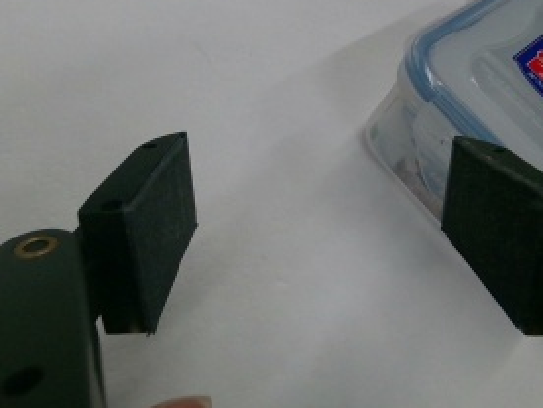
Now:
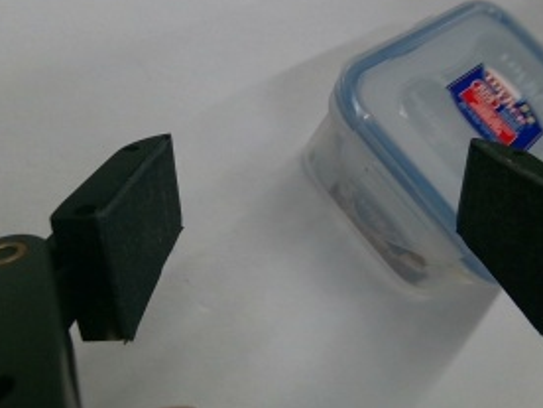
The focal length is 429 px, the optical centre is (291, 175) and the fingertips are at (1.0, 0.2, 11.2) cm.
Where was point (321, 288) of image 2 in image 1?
[391, 264]
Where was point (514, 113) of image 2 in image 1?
out of view
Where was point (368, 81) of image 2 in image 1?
[439, 53]
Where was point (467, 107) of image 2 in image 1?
[535, 77]
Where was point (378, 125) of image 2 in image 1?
[453, 95]
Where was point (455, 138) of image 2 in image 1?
[528, 108]
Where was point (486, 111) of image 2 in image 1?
out of view
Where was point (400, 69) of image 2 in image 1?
[467, 41]
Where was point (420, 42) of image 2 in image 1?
[481, 14]
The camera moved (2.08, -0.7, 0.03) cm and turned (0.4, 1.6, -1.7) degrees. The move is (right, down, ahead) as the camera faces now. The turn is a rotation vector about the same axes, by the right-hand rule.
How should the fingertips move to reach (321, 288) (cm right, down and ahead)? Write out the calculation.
In image 1: (391, 264)
Lens distortion: small
With the camera's turn undone = (391, 264) rotated by (-0.4, -1.6, 1.7) degrees = (376, 269)
Shift in x = 376 - 321 = 55 px
Pixels from centre = 376 - 291 = 85 px
Depth = (focal length × move right - pixels from centre × move ahead) / shift = (429 × 2.08 - 85 × 0.03) / 55 = (892.32 - 2.55) / 55 = 889.77 / 55 = 16.2 cm
Right of the camera = (x - centre x) × depth / focal length = (321 - 291) × 16.2 / 429 = 1.1 cm
Down from the camera = (y - centre y) × depth / focal length = (288 - 175) × 16.2 / 429 = 4.3 cm
Offset = (right, down, depth) - fingertips = (1.1, 4.3, 16.2) - (1.0, 0.2, 11.2) = (0.1, 4.1, 5.0) cm
Would the fingertips close on that exact spot? no
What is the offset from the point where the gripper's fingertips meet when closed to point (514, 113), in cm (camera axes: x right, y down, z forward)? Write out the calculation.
In image 1: out of view, so can't triangulate
Estimated depth ≈ 16.5 cm
Right of the camera = (x - centre x) × depth / focal length = (514 - 291) × 16.5 / 429 = 8.6 cm
Down from the camera = (y - centre y) × depth / focal length = (113 - 175) × 16.5 / 429 = -2.4 cm
Offset = (right, down, depth) - fingertips = (8.6, -2.4, 16.5) - (1.0, 0.2, 11.2) = (7.6, -2.6, 5.3) cm
Would the fingertips close on that exact spot? no
